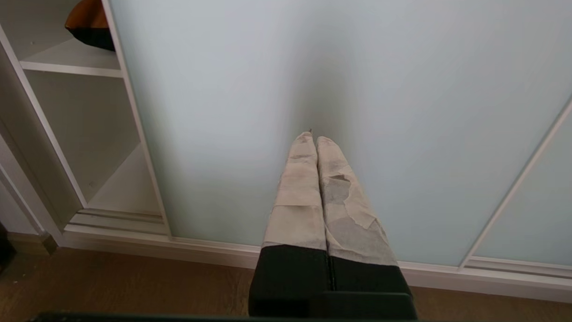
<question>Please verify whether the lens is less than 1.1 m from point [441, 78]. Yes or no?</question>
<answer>yes</answer>
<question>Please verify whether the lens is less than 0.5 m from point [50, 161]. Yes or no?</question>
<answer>no</answer>
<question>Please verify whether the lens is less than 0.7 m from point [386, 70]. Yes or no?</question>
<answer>yes</answer>
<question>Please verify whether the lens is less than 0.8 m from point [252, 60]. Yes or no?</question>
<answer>yes</answer>
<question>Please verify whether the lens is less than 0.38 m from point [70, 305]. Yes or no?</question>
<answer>no</answer>
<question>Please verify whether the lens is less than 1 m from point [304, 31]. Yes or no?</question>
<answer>yes</answer>
